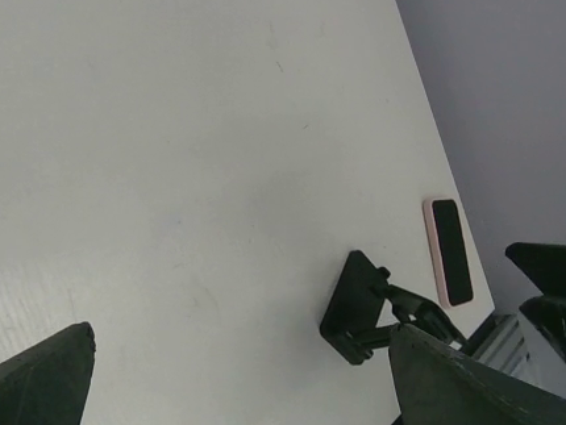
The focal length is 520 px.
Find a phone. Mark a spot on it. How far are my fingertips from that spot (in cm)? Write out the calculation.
Where the fingertips would meet: at (241, 335), depth ~ 14.9 cm
Phone: at (444, 226), depth ~ 70.0 cm
Forward = object depth - fingertip depth = 70.0 - 14.9 = 55.1 cm
Right of the fingertips ~ 27.0 cm
Down from the fingertips ~ -8.3 cm
Distance = sqrt(forward**2 + right**2 + down**2) = sqrt(55.1**2 + 27.0**2 + (-8.3)**2) = 61.9 cm
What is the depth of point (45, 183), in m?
0.366
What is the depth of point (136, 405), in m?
0.388
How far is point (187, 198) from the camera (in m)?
0.444
